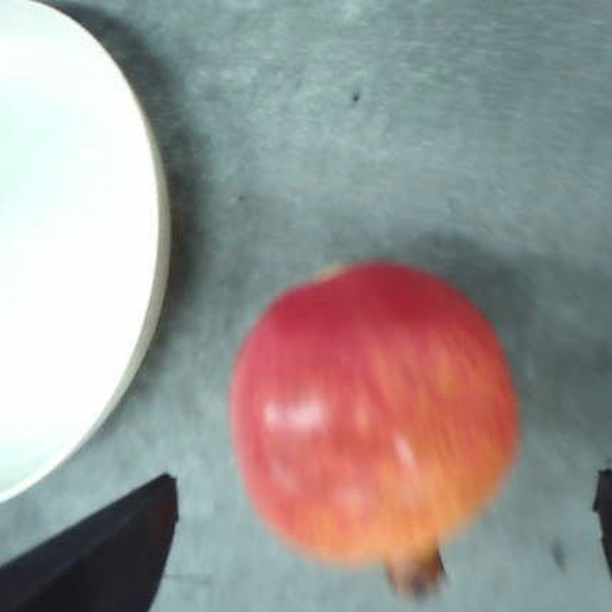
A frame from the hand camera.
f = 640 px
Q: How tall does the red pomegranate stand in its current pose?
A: Roughly 7.6 cm.
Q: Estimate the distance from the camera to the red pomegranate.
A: Roughly 14.4 cm.
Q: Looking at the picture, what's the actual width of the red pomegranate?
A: Roughly 7.2 cm.
